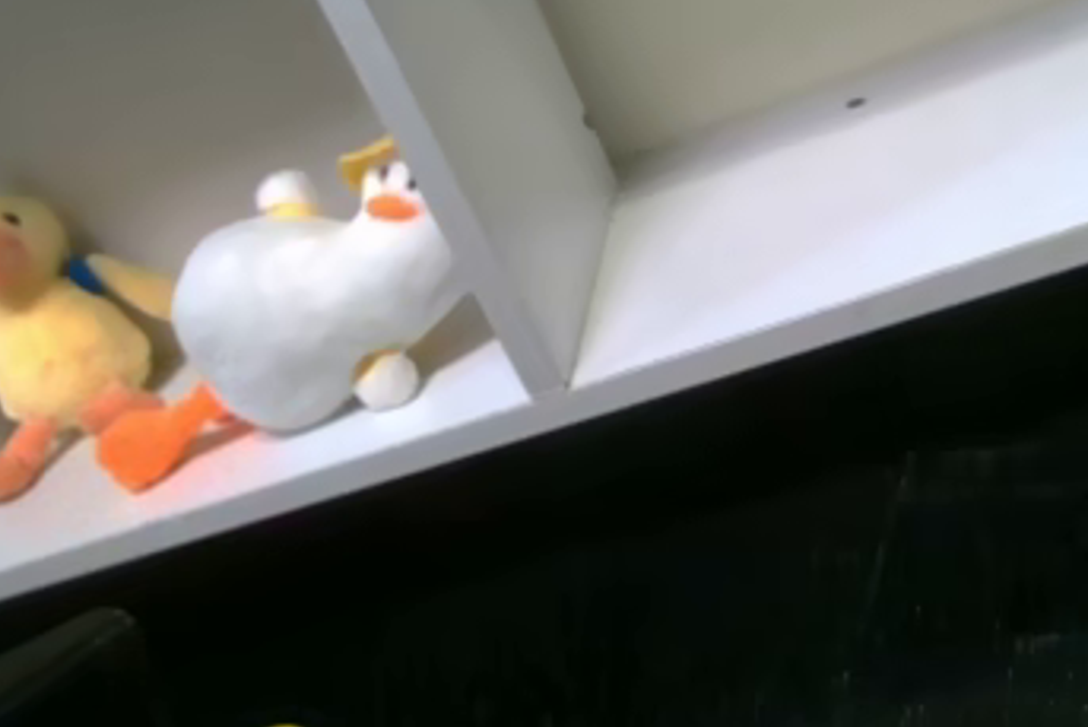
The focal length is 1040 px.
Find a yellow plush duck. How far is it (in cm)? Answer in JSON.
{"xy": [65, 353], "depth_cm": 44.5}
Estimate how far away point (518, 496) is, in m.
0.448
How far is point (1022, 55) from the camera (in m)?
0.410
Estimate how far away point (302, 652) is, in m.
0.421
